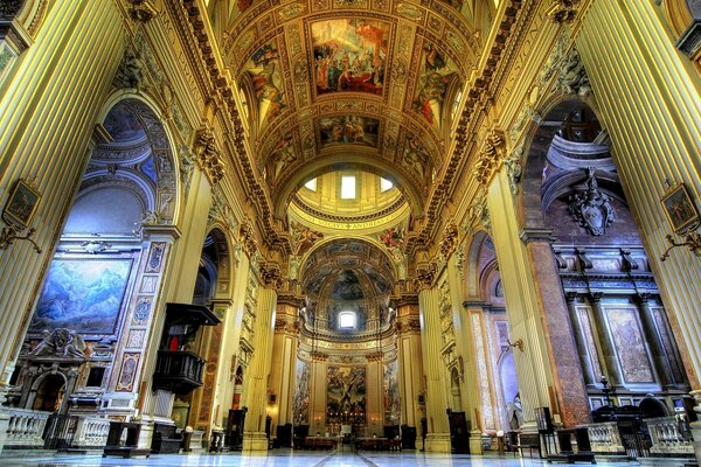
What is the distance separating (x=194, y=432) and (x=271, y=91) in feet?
38.2

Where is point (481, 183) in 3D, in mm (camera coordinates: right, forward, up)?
(3655, 11492, 1381)

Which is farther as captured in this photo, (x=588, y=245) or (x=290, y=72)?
(x=290, y=72)

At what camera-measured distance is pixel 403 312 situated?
894 inches

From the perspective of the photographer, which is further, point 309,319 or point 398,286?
point 309,319

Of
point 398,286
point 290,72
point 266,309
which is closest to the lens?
point 290,72

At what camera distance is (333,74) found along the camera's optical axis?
16.3 metres

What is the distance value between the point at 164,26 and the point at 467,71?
854 cm

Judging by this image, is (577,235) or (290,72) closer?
(577,235)

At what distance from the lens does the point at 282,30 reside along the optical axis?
13.7m

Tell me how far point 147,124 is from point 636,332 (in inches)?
515

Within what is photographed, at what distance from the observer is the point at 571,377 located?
7562 millimetres

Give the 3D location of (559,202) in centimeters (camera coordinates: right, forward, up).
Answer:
(635, 1258, 94)

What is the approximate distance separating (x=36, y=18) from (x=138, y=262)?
231 inches

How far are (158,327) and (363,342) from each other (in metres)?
27.2

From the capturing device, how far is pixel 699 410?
13.9 feet

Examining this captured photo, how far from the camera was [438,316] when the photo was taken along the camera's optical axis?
17453mm

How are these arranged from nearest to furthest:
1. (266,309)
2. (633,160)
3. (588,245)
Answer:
(633,160) → (588,245) → (266,309)

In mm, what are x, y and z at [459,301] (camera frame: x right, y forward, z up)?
(3698, 13992, -2314)

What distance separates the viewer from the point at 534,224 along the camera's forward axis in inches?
355

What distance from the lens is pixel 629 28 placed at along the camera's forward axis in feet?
18.9

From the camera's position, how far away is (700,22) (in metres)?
4.57

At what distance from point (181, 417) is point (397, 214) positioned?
1819 centimetres
